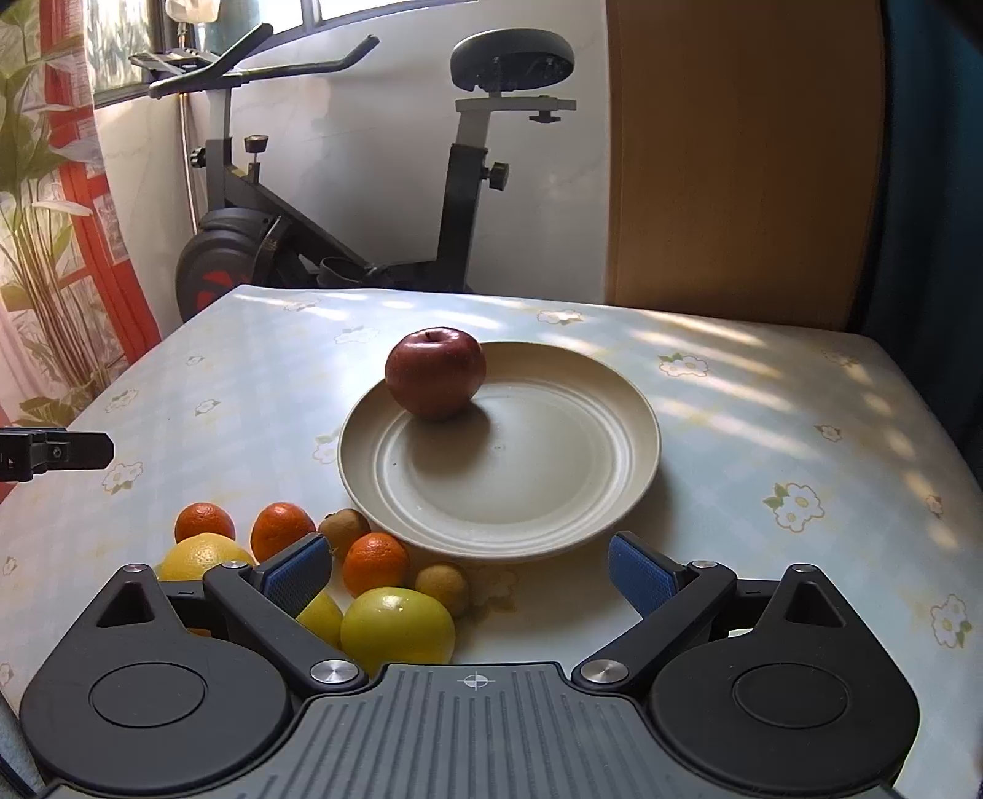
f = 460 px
Filling the blank in 'the exercise bike located at column 250, row 236 is to the ___ of the red apple located at column 435, row 370', which word makes it true, left or right?

Left.

Could the gripper sweep through the whole left half of the photo and hit the exercise bike located at column 250, row 236?

Yes.

If you cropped rows off the bottom of the photo one at a time, which of the orange located at column 376, row 562 or the exercise bike located at column 250, row 236 would disappear first?

The orange.

